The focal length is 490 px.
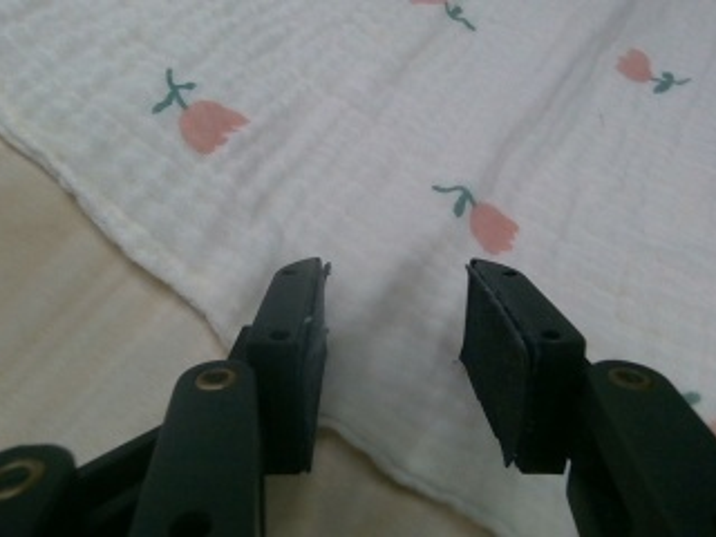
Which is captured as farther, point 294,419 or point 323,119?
point 323,119

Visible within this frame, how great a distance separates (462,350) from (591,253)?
0.054 m

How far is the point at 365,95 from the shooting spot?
0.470 ft

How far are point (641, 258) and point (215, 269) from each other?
11.1 cm

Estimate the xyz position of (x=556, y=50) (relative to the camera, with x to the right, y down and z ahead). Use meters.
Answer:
(0.072, -0.080, 0.178)

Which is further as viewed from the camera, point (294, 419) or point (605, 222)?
point (605, 222)

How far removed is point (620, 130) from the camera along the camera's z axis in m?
0.168

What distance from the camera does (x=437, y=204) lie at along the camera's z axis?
0.407 feet

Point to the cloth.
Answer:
(435, 110)

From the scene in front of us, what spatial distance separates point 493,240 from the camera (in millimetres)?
123

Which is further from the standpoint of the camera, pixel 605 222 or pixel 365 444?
pixel 605 222

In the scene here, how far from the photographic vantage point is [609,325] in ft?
0.383

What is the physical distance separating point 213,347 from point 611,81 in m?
0.170

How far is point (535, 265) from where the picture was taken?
0.401 ft

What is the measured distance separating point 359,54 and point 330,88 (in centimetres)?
2.1

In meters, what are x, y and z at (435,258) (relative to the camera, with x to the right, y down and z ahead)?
(0.018, -0.002, 0.113)

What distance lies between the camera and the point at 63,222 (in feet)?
0.373

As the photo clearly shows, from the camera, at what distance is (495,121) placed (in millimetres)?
152
